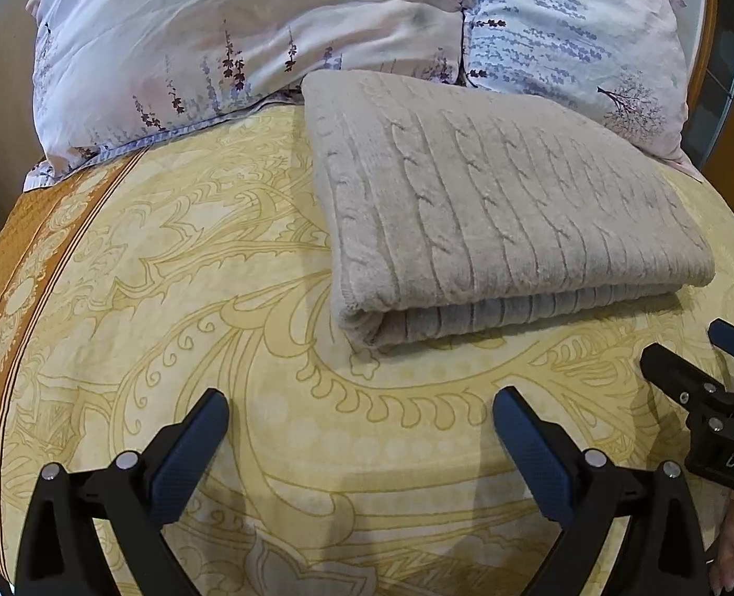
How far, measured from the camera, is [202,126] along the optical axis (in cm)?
26.6

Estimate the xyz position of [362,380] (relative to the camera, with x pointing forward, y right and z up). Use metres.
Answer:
(0.119, -0.002, -0.031)

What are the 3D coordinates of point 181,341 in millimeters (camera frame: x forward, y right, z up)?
(125, -82, -19)

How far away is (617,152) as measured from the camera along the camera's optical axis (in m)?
0.162

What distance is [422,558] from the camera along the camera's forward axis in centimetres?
7.9

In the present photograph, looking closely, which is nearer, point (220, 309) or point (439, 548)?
point (439, 548)

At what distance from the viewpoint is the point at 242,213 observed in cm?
17.6

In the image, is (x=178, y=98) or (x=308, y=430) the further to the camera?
(x=178, y=98)

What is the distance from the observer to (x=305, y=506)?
0.090m

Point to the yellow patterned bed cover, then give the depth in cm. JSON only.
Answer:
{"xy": [259, 328], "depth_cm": 13.1}

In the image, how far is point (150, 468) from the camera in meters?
0.060

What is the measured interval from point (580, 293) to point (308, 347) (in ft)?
0.406

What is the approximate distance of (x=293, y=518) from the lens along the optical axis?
87 mm

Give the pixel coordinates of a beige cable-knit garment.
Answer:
(494, 213)

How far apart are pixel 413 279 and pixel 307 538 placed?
9.3 cm

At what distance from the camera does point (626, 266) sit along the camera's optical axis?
0.108 m

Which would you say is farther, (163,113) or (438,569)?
(163,113)

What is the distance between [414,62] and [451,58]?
0.052m
